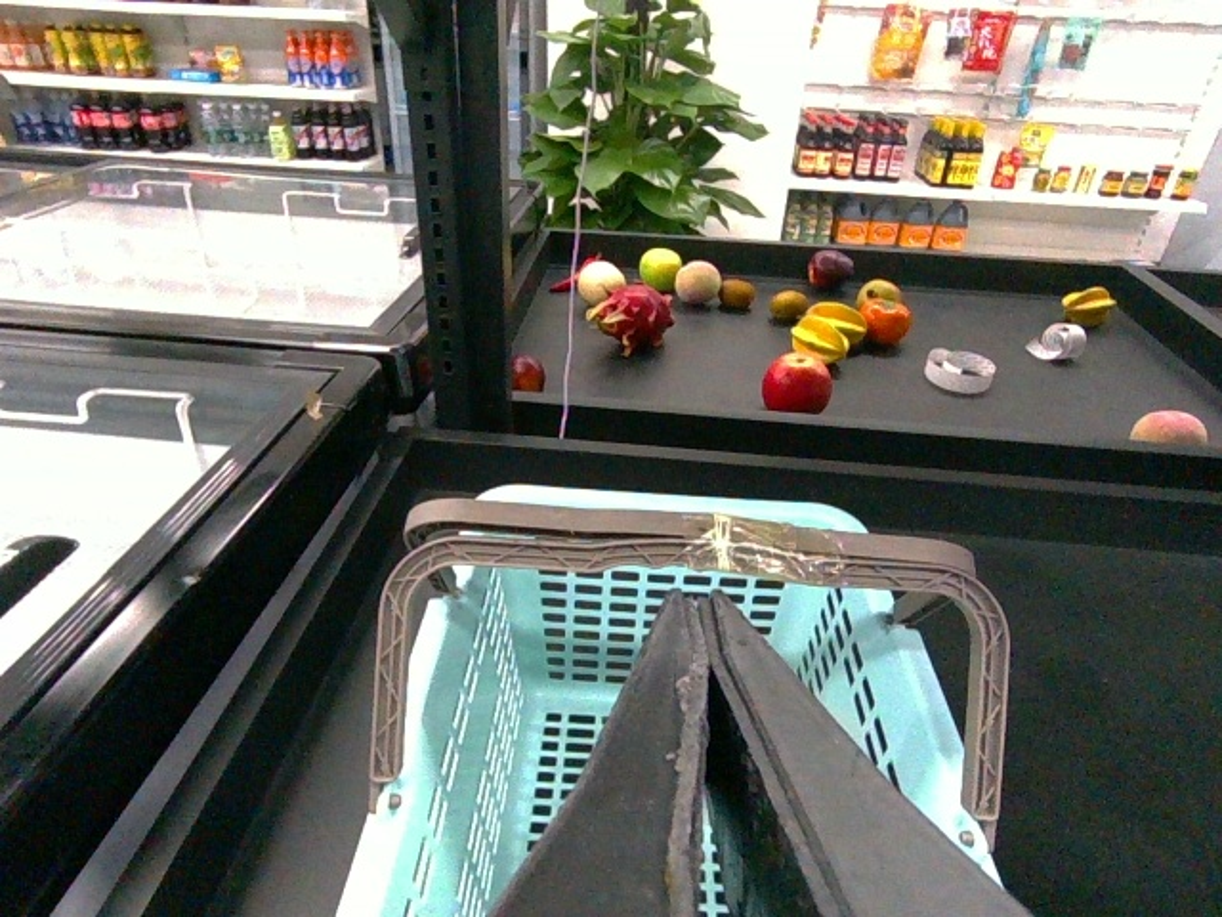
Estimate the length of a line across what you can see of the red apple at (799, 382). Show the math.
Physical size ≈ 9.3 cm
Edge pixels: (764, 380), (831, 384)
Apparent size = √((831 - 764)² + (384 - 380)²) = 67 px
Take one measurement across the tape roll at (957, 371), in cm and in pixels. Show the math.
Physical size ≈ 10.2 cm
Edge pixels: (927, 366), (993, 377)
Apparent size = √((993 - 927)² + (377 - 366)²) = 67 px
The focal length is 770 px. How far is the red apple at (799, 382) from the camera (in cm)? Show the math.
Depth = focal length × physical size / apparent size = 770 × 9.3 / 67 = 106.9 cm
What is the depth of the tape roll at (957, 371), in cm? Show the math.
Depth = focal length × physical size / apparent size = 770 × 10.2 / 67 = 117.2 cm
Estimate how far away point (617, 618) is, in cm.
65.2
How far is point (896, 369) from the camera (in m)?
1.276
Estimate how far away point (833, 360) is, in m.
1.239
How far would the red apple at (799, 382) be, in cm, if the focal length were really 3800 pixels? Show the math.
Depth = focal length × physical size / apparent size = 3800 × 9.3 / 67 = 527.5 cm
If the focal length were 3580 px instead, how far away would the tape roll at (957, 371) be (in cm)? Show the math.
Depth = focal length × physical size / apparent size = 3580 × 10.2 / 67 = 545.0 cm
